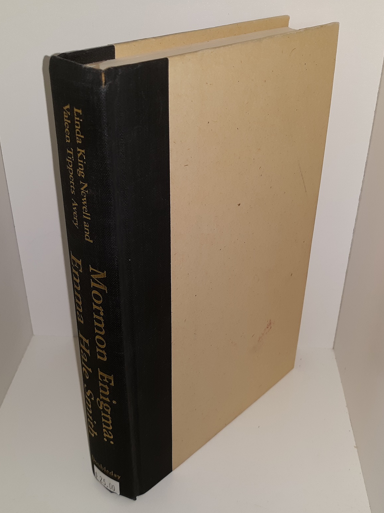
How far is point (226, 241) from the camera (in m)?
0.305
